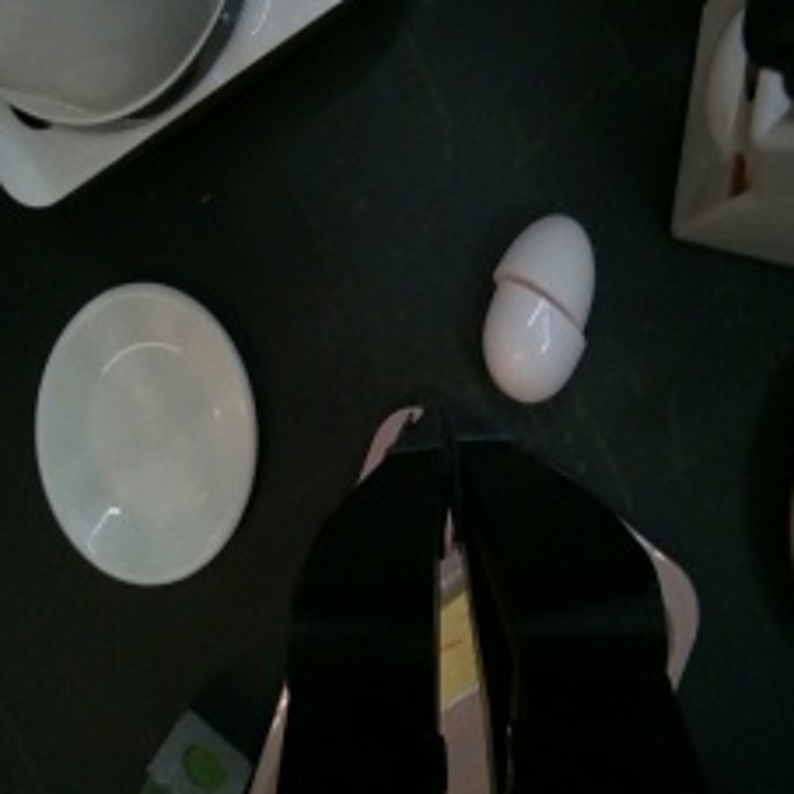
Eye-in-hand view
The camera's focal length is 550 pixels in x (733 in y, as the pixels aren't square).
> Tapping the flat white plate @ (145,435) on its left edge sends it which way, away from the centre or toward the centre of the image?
Toward the centre
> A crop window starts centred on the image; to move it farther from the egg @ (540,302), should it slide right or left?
Left
